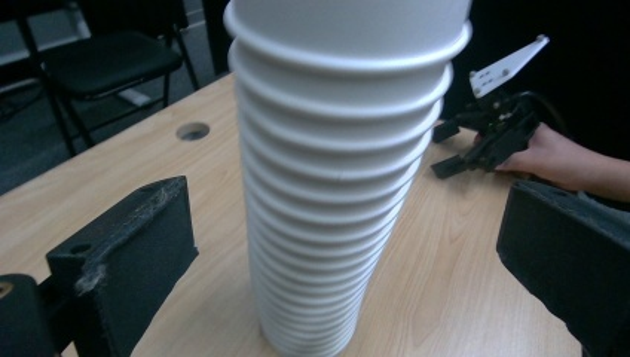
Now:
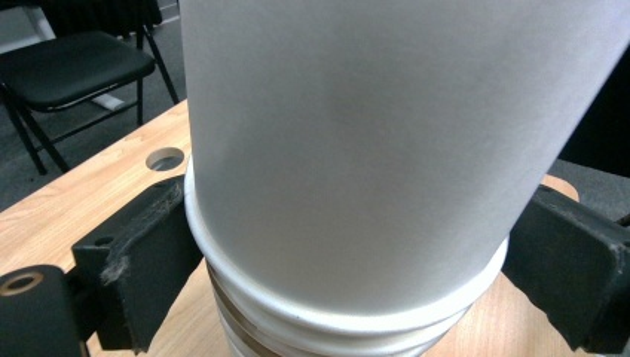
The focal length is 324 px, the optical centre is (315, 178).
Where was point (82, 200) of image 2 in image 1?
[120, 161]
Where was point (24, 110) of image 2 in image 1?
[65, 100]
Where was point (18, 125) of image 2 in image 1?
[58, 116]
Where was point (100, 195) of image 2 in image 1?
[136, 158]
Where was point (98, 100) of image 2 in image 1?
[128, 97]
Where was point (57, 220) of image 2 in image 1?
[99, 177]
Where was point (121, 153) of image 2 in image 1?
[154, 126]
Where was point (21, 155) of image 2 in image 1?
[56, 145]
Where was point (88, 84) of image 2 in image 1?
[121, 76]
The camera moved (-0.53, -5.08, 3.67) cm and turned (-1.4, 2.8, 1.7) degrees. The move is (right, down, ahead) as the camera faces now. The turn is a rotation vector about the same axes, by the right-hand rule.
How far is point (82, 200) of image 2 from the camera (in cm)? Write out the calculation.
In image 1: (120, 161)
Lens distortion: small
Corrected for the turn = (120, 161) rotated by (1.4, -2.8, -1.7) degrees = (97, 159)
Shift in y = 159 - 200 = -41 px
Pixels from centre = 159 - 178 = -19 px
Depth = (focal length × move down - pixels from centre × move ahead) / shift = (324 × (-5.08) - (-19) × 3.67) / (-41) = (-1645.92 - (-69.73)) / (-41) = -1576.19 / (-41) = 38.4 cm
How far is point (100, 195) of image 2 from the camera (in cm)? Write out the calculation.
In image 1: (136, 158)
Lens distortion: small
Corrected for the turn = (136, 158) rotated by (1.4, -2.8, -1.7) degrees = (114, 155)
Shift in y = 155 - 195 = -40 px
Pixels from centre = 155 - 178 = -23 px
Depth = (focal length × move down - pixels from centre × move ahead) / shift = (324 × (-5.08) - (-23) × 3.67) / (-40) = (-1645.92 - (-84.41)) / (-40) = -1561.51 / (-40) = 39.0 cm
